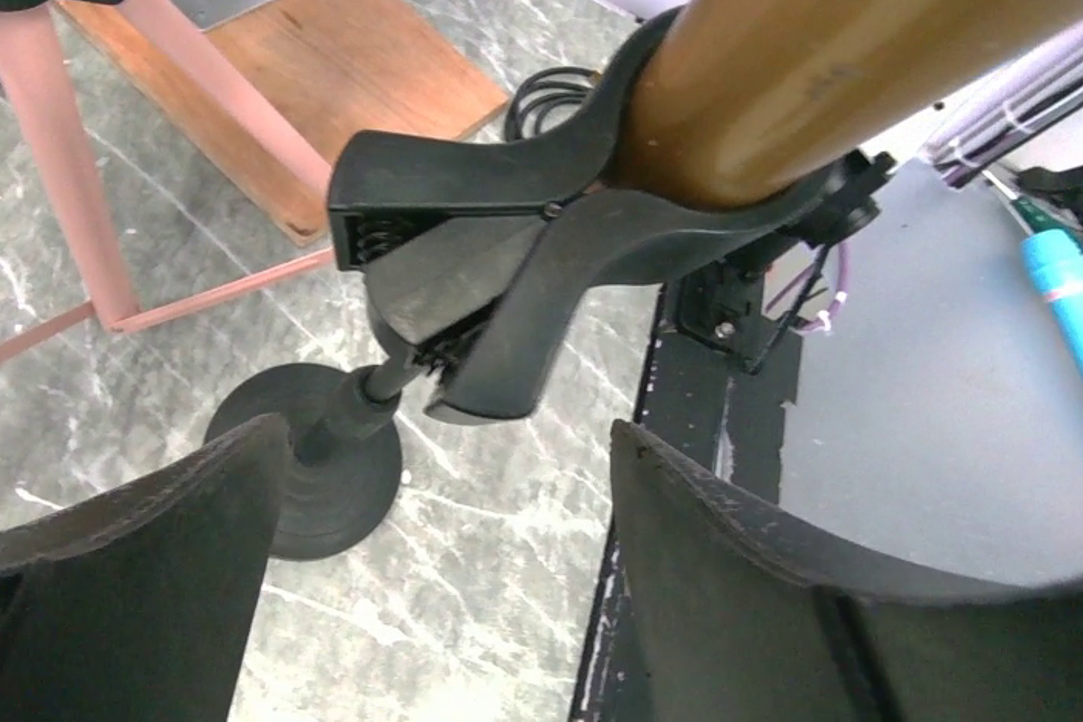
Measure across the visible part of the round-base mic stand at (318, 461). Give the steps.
True size ~ 11.3 cm
Edges: (311, 364), (326, 556)
Size in pixels = sqrt((326 - 311)**2 + (556 - 364)**2) = 193 px
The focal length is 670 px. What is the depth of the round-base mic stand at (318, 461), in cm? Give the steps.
Distance from the camera = focal length * true size / size in pixels = 670 * 11.3 / 193 = 39.2 cm
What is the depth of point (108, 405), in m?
0.363
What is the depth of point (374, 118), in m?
0.487
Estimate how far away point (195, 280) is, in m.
0.407
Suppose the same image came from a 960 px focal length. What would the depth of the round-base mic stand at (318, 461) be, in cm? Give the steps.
Distance from the camera = focal length * true size / size in pixels = 960 * 11.3 / 193 = 56.2 cm
